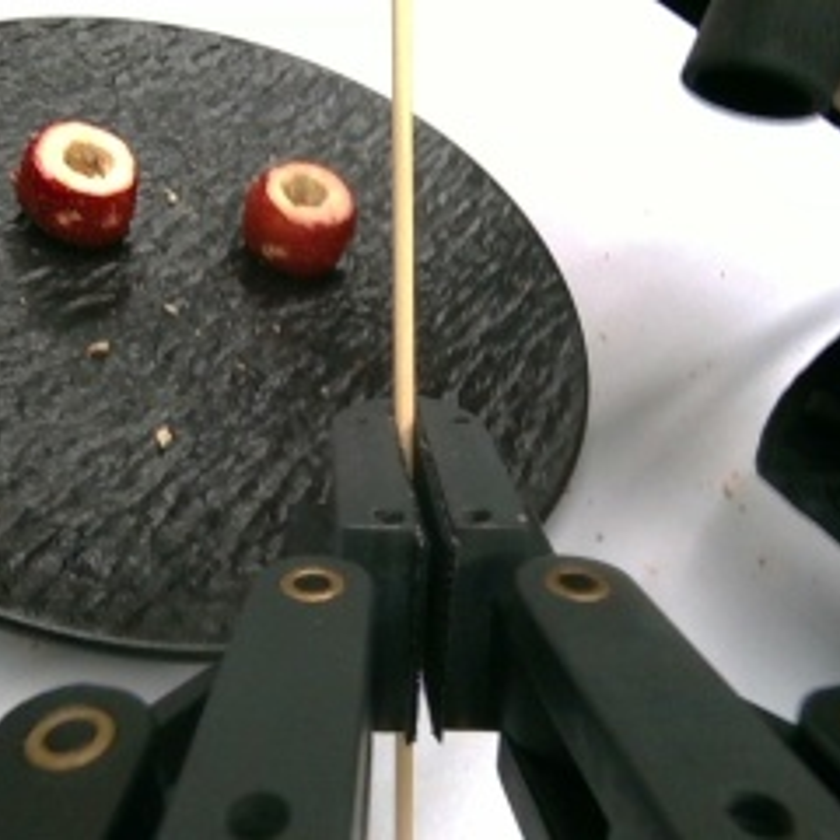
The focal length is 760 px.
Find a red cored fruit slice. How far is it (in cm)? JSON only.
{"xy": [78, 166], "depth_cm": 19.5}
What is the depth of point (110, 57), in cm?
23.4
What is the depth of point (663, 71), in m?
0.40
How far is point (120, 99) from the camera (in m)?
0.23
